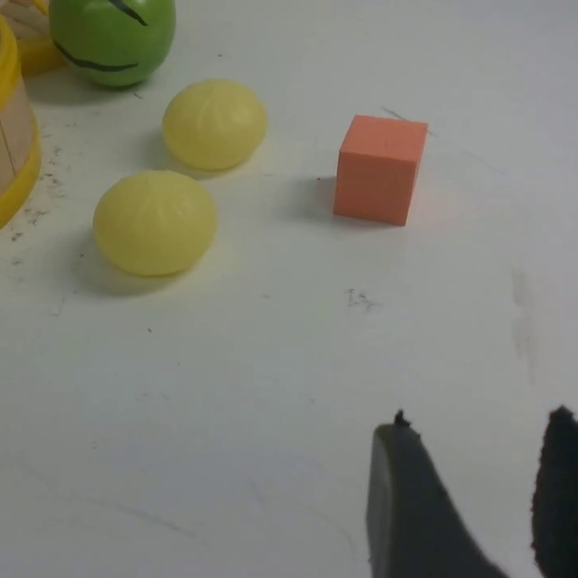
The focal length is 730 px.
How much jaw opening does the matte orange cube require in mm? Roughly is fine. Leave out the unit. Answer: 34
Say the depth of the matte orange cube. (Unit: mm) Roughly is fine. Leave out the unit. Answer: 329
